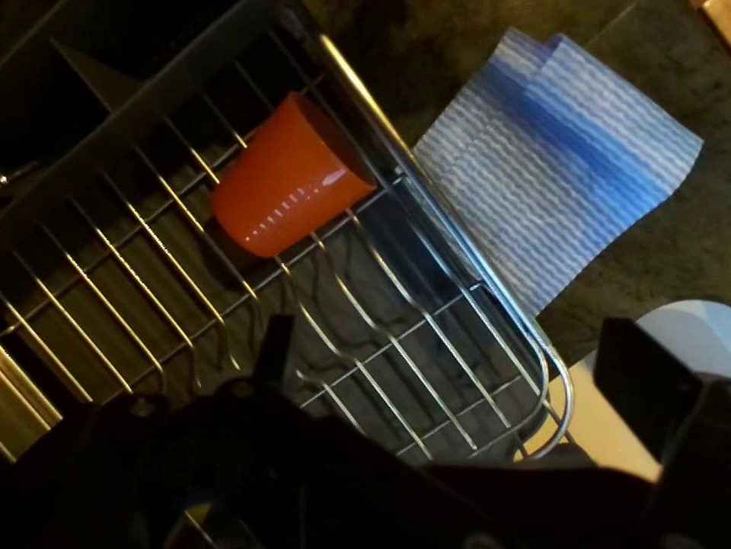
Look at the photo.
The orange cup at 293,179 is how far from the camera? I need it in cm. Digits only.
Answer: 31.5
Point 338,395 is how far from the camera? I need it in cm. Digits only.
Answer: 41.5
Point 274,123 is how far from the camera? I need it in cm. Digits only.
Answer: 31.7
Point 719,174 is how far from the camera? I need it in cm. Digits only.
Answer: 42.5
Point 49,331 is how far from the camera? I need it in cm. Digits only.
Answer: 40.2
